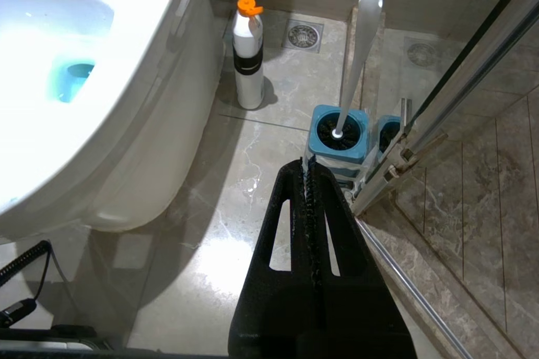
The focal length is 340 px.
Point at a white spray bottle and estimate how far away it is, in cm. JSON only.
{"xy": [249, 74], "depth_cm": 69.4}
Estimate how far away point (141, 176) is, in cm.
57.3
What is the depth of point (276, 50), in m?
0.89
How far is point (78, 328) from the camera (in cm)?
60.5
